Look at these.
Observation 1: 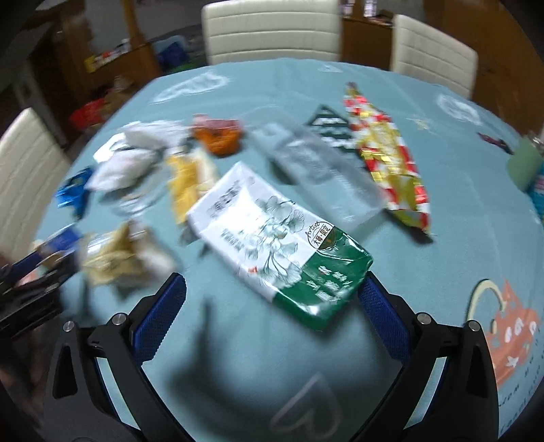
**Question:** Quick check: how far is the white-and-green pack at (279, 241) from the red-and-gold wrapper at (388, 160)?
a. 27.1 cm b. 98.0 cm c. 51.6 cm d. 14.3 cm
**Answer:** d

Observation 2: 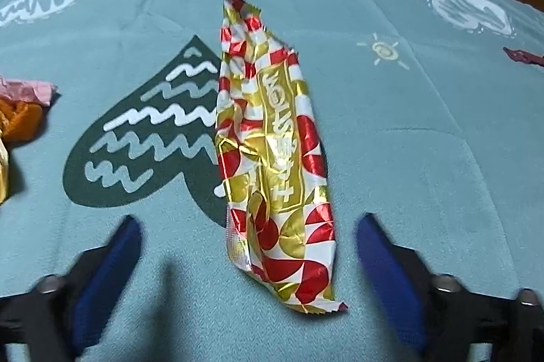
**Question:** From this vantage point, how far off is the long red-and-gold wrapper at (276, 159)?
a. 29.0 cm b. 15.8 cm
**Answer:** b

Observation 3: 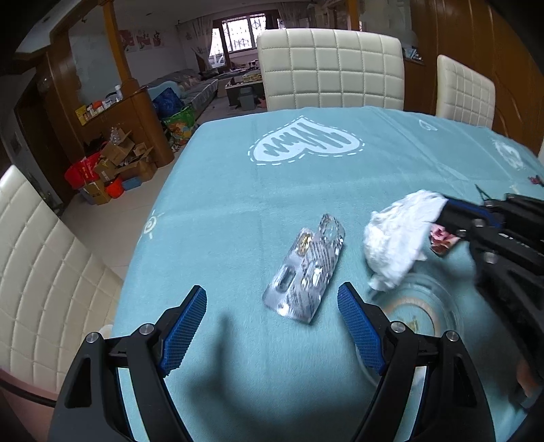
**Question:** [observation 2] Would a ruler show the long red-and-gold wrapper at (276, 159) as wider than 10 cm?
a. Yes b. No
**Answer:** b

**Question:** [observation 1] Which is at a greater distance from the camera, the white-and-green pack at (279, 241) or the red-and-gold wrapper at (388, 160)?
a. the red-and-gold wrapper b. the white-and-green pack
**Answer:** a

